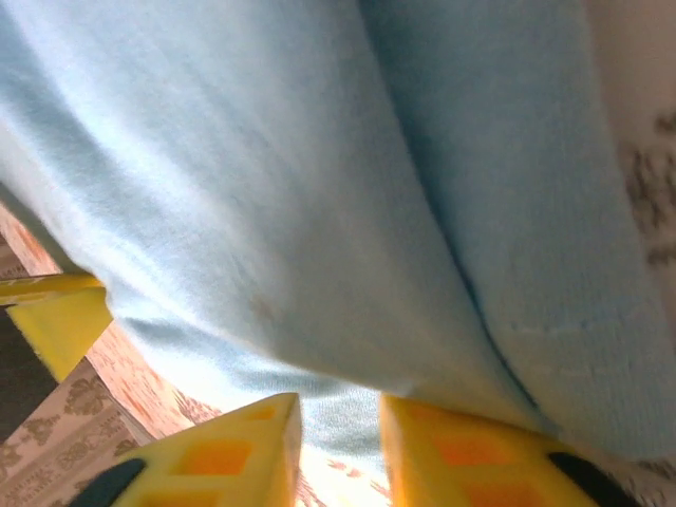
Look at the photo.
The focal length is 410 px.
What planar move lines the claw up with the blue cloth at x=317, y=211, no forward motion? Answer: Roughly 6 millimeters left and 43 millimeters up.
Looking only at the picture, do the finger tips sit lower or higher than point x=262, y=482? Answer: In the picture, the finger tips appear higher than point x=262, y=482.
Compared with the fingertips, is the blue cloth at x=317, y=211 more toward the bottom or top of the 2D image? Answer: The blue cloth at x=317, y=211 is closer to the top edge than the fingertips.
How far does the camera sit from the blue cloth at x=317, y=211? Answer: It's 85 millimeters away.
